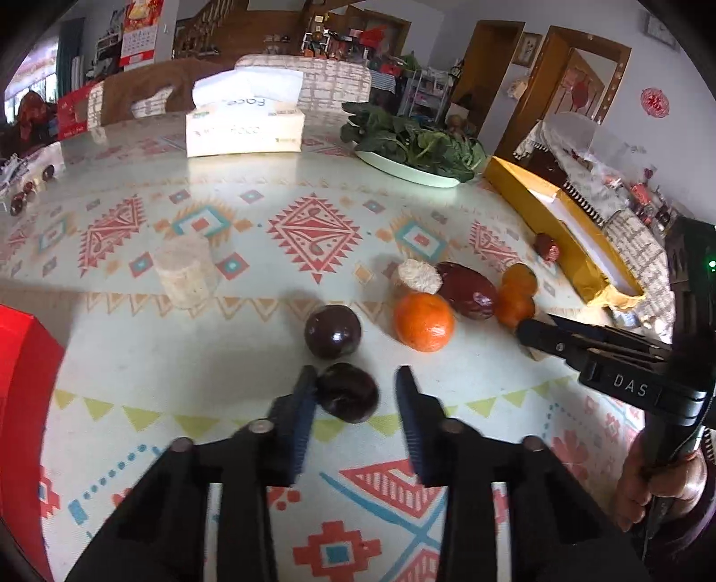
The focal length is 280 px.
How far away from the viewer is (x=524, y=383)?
0.523 feet

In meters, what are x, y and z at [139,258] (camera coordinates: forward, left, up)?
(0.148, 0.154, 0.030)

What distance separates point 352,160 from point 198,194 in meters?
0.194

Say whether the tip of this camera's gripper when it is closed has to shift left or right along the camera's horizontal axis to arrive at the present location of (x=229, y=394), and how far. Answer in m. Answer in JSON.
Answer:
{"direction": "left", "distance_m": 0.060}

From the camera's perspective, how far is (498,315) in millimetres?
185

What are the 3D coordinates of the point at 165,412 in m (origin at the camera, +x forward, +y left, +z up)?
(0.099, 0.091, -0.053)

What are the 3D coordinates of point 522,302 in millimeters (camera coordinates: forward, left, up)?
(170, -117, 0)

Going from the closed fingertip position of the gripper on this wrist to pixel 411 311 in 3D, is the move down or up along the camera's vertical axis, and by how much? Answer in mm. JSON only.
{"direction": "up", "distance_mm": 30}

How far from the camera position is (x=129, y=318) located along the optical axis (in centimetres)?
12.1

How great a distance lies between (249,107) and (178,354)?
0.272 meters

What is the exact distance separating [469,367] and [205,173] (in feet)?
0.970

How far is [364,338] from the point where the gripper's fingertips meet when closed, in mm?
28

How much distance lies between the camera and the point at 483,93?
2.321 meters

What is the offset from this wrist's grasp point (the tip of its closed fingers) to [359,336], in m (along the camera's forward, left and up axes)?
(0.005, -0.001, 0.018)

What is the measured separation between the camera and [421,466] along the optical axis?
0.072 metres

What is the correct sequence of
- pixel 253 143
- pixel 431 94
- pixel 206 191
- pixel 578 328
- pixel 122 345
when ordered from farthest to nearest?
1. pixel 431 94
2. pixel 253 143
3. pixel 206 191
4. pixel 578 328
5. pixel 122 345

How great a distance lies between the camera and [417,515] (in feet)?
0.318

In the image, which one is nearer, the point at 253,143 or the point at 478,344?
the point at 478,344

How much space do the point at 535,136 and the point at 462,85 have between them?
7.434ft

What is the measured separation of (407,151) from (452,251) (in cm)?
15.3

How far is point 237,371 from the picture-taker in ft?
0.406

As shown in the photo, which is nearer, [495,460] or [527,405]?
[495,460]

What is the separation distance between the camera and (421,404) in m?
0.095

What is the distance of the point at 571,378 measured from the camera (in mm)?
172

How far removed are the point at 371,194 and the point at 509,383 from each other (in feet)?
0.696

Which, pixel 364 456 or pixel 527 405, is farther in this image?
pixel 527 405

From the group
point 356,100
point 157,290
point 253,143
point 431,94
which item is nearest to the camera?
point 157,290
